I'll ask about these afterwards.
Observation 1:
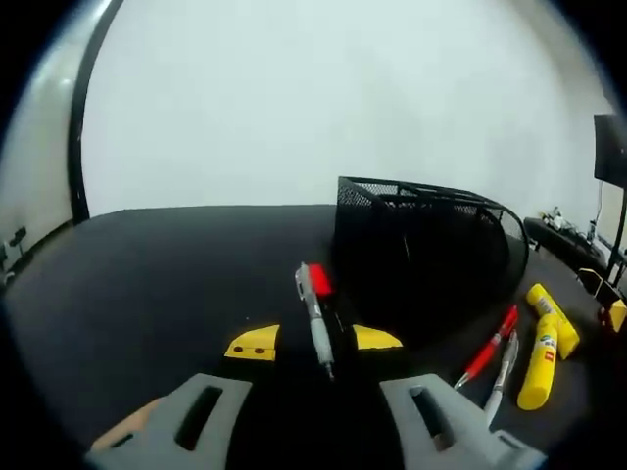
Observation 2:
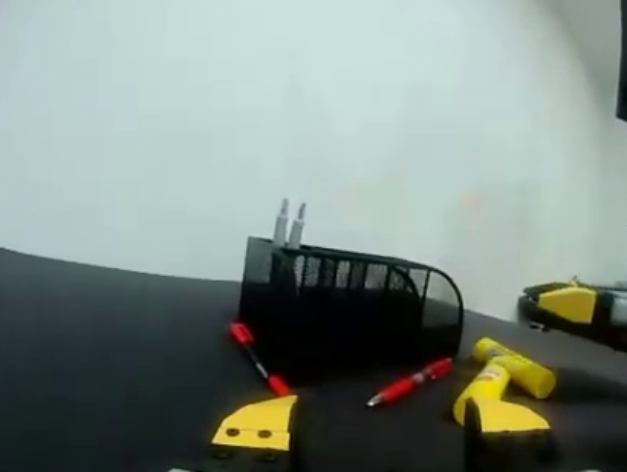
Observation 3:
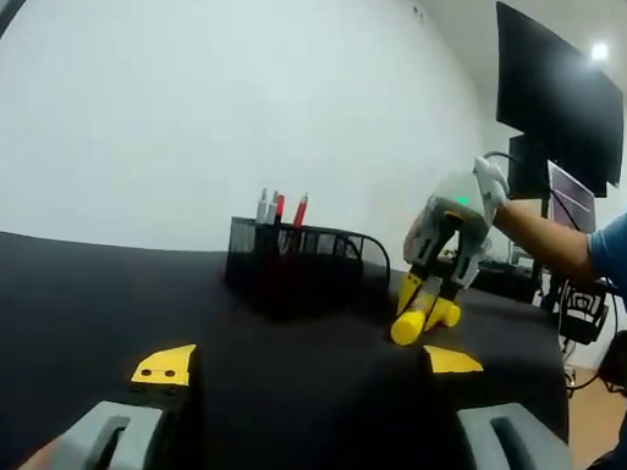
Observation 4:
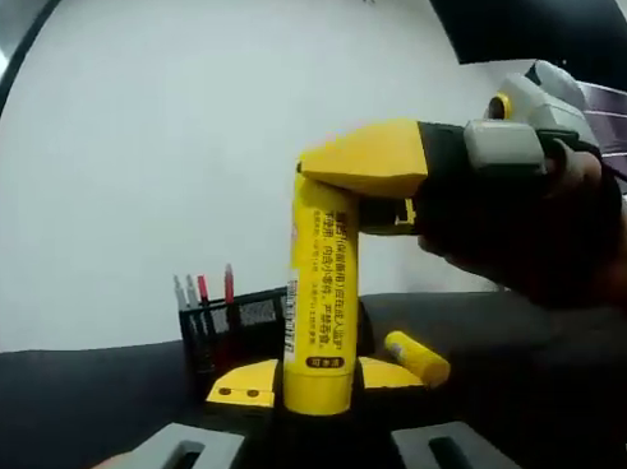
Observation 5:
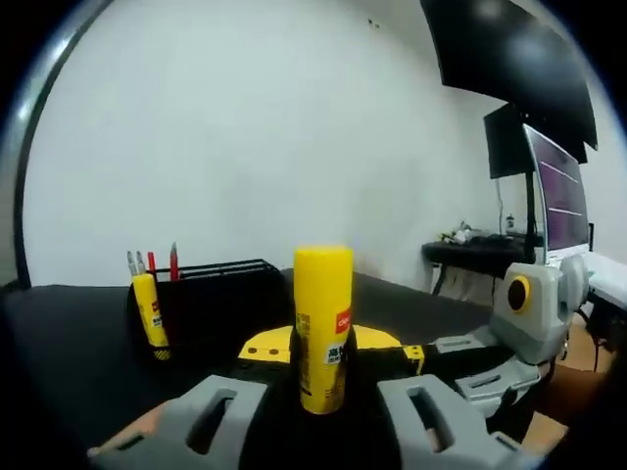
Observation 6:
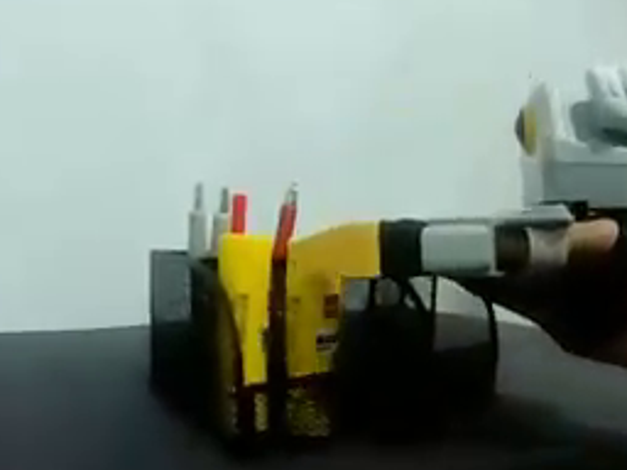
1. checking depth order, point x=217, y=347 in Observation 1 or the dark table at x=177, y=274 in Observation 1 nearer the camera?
point x=217, y=347 in Observation 1
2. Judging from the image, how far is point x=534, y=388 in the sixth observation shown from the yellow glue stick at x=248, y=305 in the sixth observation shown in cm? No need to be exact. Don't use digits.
twenty-five centimetres
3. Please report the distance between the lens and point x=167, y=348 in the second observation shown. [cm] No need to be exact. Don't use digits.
twenty-five centimetres
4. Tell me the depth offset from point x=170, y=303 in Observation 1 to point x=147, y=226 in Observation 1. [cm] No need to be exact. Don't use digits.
fifteen centimetres
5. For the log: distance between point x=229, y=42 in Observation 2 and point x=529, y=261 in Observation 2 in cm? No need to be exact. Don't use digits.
one hundred twenty-six centimetres
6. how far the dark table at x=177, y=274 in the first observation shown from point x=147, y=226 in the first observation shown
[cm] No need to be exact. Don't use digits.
twenty-two centimetres
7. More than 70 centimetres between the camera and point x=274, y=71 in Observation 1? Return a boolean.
false
